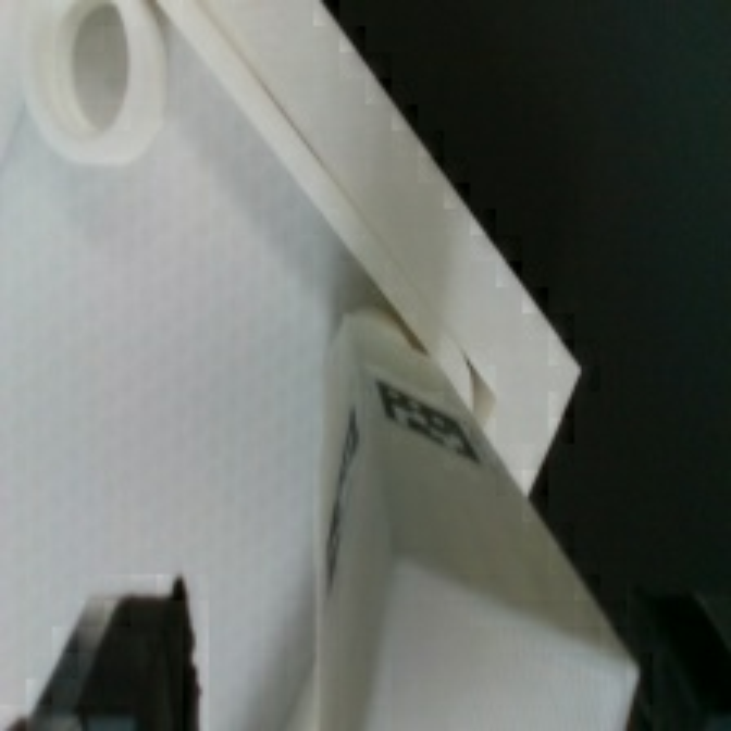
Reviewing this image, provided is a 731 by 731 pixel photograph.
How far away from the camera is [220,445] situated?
0.603 feet

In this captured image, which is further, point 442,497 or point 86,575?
point 86,575

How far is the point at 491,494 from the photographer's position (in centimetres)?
8.9

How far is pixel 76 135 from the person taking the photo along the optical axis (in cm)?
14.8

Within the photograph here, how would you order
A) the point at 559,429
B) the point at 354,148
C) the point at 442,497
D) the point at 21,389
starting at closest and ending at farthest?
the point at 442,497
the point at 354,148
the point at 21,389
the point at 559,429

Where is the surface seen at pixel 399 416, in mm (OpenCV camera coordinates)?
(6, 6, 100)

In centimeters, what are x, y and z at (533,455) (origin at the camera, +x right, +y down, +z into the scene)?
(5.4, 1.8, 17.1)

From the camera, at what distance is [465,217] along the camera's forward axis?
0.520 feet

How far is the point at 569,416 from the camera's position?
19.8 cm

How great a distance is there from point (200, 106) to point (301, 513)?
8.7cm

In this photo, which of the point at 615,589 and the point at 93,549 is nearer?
the point at 93,549

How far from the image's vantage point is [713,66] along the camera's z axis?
0.19m

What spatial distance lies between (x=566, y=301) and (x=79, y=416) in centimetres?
17.5

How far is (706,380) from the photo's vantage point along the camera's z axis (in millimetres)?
203

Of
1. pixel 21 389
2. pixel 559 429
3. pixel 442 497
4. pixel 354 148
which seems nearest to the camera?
pixel 442 497

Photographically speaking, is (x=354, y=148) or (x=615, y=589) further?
(x=615, y=589)

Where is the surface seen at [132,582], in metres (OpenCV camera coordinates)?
(-0.086, 0.045, 0.186)

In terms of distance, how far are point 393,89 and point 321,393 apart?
0.07m

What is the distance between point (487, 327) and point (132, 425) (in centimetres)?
12.3

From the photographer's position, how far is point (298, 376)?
0.604 ft

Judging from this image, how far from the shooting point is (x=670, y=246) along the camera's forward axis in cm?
19.5

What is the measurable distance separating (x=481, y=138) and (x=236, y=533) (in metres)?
0.12

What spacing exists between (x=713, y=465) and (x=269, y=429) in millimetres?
175
